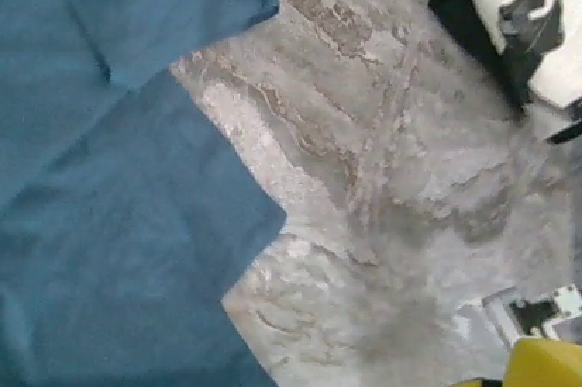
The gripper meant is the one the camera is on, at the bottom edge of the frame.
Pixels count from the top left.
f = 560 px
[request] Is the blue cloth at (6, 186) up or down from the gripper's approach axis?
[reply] down
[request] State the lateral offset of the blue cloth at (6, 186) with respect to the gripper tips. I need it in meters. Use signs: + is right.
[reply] -0.123
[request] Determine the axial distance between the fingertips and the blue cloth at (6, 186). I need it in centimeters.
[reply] 20.2
